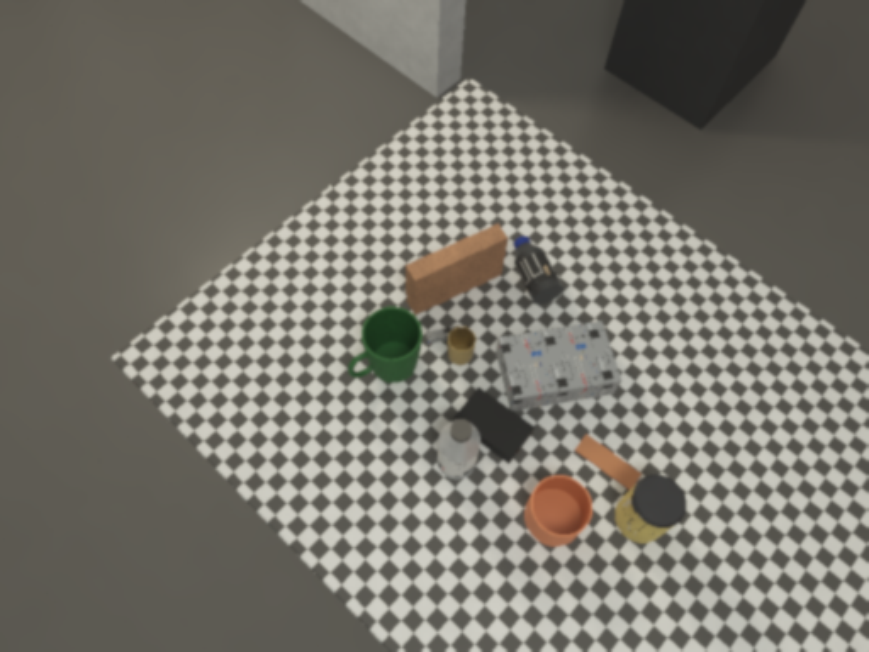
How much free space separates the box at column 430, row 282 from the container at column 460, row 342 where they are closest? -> 78 mm
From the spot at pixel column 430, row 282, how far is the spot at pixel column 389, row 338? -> 118 mm
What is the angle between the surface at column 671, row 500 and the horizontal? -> 0 degrees
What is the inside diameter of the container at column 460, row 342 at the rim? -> 42 mm
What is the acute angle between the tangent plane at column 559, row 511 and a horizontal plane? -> 0 degrees
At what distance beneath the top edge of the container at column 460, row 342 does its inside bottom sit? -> 56 mm
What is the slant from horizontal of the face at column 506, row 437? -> 0 degrees
